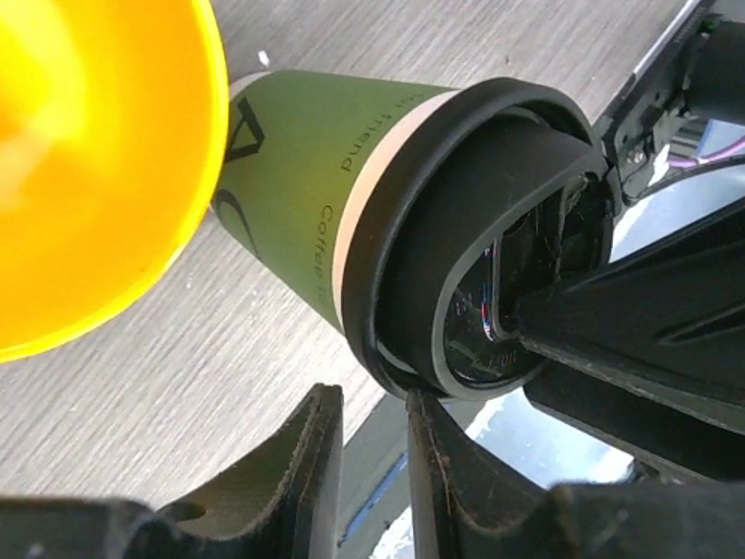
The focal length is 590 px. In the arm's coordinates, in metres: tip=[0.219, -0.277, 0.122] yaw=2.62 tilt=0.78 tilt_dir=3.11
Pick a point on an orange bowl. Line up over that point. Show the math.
Orange bowl: at (65, 83)
Spot straight below the gripper: (180, 258)
Gap right in the picture: about -0.032 m
Gap up in the picture: about 0.068 m
Picture right, in the arm's axes = (cos(yaw), sin(yaw)) = (cos(2.62), sin(2.62)) = (-0.867, 0.498)
Picture up, in the arm's axes = (-sin(yaw), cos(yaw)) = (-0.498, -0.867)
Move = gap right * picture right + gap up * picture up = -0.032 * (-0.867, 0.498) + 0.068 * (-0.498, -0.867) = (-0.006, -0.075) m
Target = tip + move = (0.219, -0.277) + (-0.006, -0.075) = (0.213, -0.352) m
Length of the move = sqrt((-0.006)^2 + (-0.075)^2) = 0.075 m
Lined up to begin with (within 0.02 m)? 0.075 >= 0.02, so no
